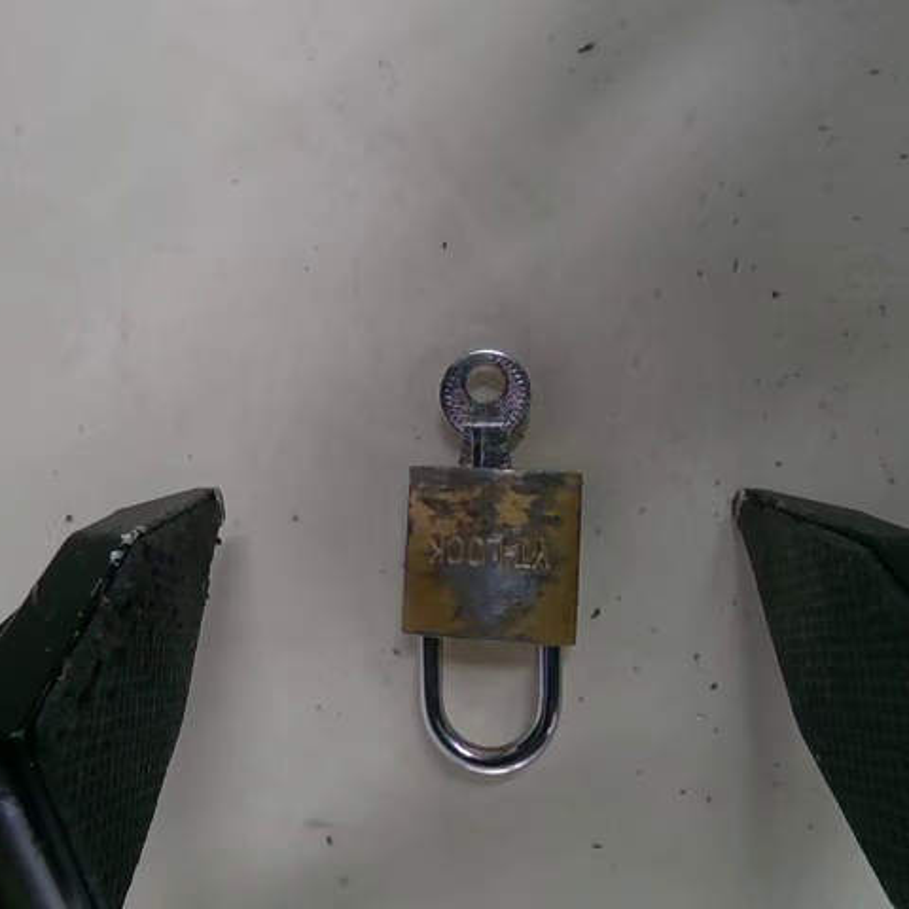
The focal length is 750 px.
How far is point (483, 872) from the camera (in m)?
0.100
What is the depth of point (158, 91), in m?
0.118
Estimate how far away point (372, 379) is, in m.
0.111
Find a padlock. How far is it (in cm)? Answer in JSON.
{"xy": [495, 531], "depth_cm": 9.8}
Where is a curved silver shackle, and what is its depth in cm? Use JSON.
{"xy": [487, 387], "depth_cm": 10.7}
